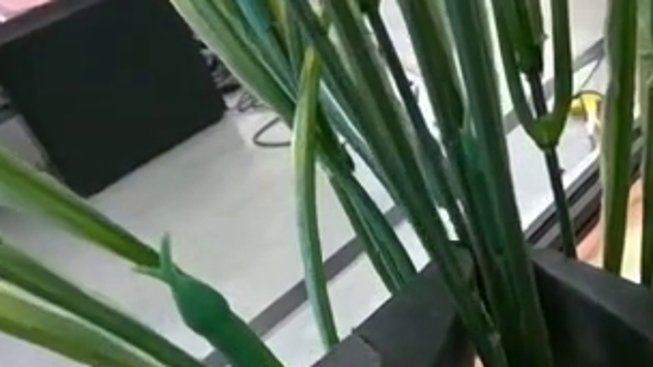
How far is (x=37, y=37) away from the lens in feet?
7.361

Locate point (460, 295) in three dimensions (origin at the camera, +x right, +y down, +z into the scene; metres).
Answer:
(0.016, 0.014, 0.083)

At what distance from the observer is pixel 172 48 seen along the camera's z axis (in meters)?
2.461

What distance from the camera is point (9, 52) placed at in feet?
7.298

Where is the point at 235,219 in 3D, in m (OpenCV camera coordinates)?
(-0.250, 0.103, 2.106)

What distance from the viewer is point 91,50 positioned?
91.79 inches

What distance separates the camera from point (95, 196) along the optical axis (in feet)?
8.270

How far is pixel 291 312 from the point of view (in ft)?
5.584

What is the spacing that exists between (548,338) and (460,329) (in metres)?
0.019

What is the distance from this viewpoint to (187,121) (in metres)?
2.596

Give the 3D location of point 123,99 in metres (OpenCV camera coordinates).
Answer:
(-0.648, -0.279, 2.447)

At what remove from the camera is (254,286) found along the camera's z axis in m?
1.835

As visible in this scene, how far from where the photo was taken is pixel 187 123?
2.599m
